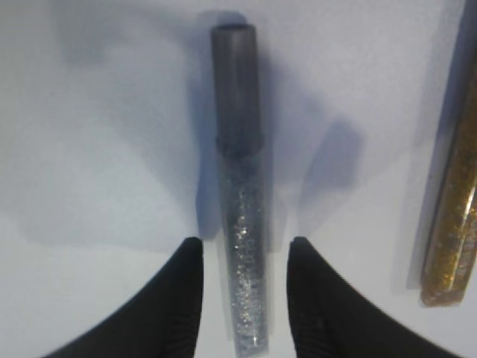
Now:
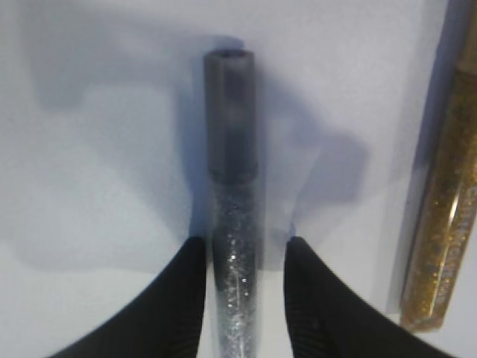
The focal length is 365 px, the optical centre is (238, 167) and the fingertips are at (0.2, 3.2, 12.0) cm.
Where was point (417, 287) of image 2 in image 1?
[438, 260]
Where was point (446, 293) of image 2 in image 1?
[467, 265]
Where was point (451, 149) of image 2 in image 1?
[473, 120]
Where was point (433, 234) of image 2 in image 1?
[455, 206]
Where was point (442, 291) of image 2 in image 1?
[463, 264]
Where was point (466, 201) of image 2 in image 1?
out of view
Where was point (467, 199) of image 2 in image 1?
out of view
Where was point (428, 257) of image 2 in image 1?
[450, 229]
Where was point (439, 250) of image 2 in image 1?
[461, 221]
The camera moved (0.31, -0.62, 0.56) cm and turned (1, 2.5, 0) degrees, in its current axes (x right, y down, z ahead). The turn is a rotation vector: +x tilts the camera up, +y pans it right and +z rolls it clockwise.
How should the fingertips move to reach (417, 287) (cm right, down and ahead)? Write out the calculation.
Match in image 1: (438, 260)
Lens distortion: small
With the camera's turn undone = (438, 260) rotated by (-1, -2.5, 0) degrees = (419, 265)
Parallax in y = 265 - 287 = -22 px
Pixels from centre = 265 - 167 = 98 px
Depth = (focal length * move down - pixels from centre * move ahead) / parallax = (365 * (-0.62) - 98 * 0.56) / (-22) = (-226.3 - 54.88) / (-22) = -281.18 / (-22) = 12.8 cm
Right of the camera = (x - centre x) * depth / focal length = (417 - 238) * 12.8 / 365 = 6.3 cm
Down from the camera = (y - centre y) * depth / focal length = (287 - 167) * 12.8 / 365 = 4.2 cm
Offset = (right, down, depth) - fingertips = (6.3, 4.2, 12.8) - (0.2, 3.2, 12.0) = (6.1, 1.0, 0.8) cm
Would closing now pinch that exact spot? no
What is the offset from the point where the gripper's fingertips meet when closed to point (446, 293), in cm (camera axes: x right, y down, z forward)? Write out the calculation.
Match in image 1: (467, 265)
Lens distortion: small
With the camera's turn undone = (467, 265) rotated by (-1, -2.5, 0) degrees = (446, 269)
Parallax in y = 269 - 293 = -24 px
Pixels from centre = 269 - 167 = 102 px
Depth = (focal length * move down - pixels from centre * move ahead) / parallax = (365 * (-0.62) - 102 * 0.56) / (-24) = (-226.3 - 57.12) / (-24) = -283.42 / (-24) = 11.8 cm
Right of the camera = (x - centre x) * depth / focal length = (446 - 238) * 11.8 / 365 = 6.7 cm
Down from the camera = (y - centre y) * depth / focal length = (293 - 167) * 11.8 / 365 = 4.1 cm
Offset = (right, down, depth) - fingertips = (6.7, 4.1, 11.8) - (0.2, 3.2, 12.0) = (6.5, 0.9, -0.2) cm
Would closing now pinch that exact spot? no
